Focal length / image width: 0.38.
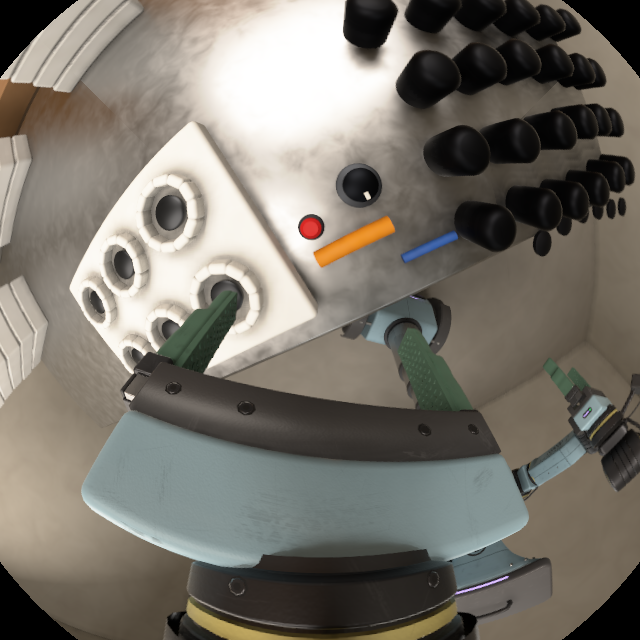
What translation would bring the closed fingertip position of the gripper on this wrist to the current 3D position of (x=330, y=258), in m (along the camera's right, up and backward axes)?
(0.018, 0.119, -0.295)

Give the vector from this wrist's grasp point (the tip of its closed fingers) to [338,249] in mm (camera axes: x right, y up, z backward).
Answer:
(33, 134, -285)

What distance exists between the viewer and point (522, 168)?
33.7cm

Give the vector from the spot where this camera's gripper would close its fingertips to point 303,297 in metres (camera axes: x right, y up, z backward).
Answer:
(-0.034, 0.046, -0.318)

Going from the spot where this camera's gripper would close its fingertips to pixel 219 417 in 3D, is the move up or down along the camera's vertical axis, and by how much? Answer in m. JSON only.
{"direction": "down", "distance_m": 0.021}

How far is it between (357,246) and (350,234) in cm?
2.6

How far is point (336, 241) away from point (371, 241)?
0.066 meters

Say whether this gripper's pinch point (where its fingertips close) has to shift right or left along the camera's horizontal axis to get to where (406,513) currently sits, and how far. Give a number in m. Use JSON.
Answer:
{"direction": "right", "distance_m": 0.017}

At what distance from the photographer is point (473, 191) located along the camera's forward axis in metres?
0.387

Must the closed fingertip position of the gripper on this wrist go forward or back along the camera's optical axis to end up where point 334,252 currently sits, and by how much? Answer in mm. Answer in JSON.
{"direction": "forward", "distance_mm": 288}

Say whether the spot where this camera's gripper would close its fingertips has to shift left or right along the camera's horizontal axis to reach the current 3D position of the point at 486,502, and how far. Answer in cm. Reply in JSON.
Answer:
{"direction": "right", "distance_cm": 4.1}

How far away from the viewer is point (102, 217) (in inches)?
16.60

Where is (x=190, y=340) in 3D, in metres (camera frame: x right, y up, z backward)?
(-0.054, -0.009, -0.091)

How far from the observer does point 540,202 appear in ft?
0.930

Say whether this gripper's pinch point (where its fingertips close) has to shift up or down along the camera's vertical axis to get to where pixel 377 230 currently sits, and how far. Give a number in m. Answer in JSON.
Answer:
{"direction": "up", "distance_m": 0.167}

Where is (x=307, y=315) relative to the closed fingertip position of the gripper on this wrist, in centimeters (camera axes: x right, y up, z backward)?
(-2.7, 1.1, -33.6)

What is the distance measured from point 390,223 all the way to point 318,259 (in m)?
0.152

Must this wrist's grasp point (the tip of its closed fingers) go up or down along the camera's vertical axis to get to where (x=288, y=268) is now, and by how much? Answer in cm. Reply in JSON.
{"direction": "up", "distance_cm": 9.9}

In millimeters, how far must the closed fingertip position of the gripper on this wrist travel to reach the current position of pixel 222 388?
98

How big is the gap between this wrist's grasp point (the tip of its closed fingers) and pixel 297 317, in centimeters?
34.2
